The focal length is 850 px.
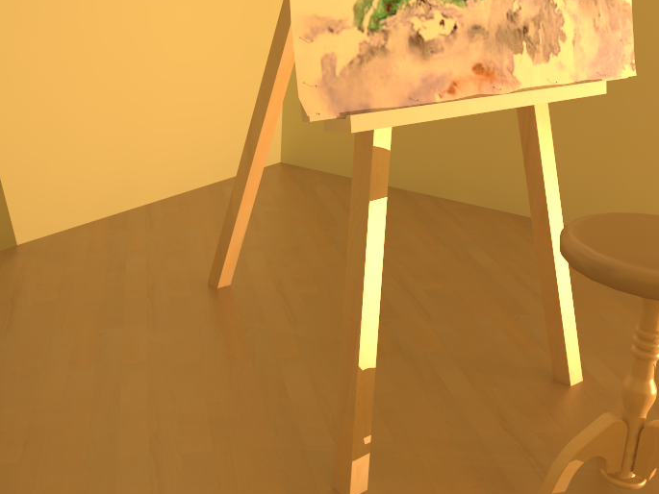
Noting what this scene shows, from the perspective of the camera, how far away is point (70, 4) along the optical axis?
277 cm

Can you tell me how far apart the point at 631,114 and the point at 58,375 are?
85.9 inches

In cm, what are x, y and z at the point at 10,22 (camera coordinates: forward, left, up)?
(259, 100, 70)

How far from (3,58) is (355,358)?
1.64 m

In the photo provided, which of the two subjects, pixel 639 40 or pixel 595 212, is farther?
pixel 595 212

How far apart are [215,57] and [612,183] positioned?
5.32 feet

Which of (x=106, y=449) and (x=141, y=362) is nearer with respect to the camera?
(x=106, y=449)

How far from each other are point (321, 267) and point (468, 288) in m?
0.47

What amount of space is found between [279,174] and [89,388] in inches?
77.8

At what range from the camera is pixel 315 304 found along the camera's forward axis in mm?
2517

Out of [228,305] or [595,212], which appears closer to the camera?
[228,305]

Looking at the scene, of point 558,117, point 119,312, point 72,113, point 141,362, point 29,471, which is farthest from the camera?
point 558,117

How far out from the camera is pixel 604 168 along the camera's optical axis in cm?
321

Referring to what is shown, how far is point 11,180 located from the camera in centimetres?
274

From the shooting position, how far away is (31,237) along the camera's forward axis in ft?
9.40

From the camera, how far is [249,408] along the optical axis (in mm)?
1954

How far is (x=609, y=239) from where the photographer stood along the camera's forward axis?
155cm

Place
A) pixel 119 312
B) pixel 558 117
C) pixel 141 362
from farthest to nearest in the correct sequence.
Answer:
1. pixel 558 117
2. pixel 119 312
3. pixel 141 362

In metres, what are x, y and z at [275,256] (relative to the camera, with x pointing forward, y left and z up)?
(2.87, 0.18, -0.03)

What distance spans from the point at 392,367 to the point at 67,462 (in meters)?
0.84

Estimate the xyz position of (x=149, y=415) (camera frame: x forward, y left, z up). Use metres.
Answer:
(1.90, 0.40, -0.38)

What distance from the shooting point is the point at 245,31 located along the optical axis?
358 cm

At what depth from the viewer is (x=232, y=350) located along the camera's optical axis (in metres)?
2.21
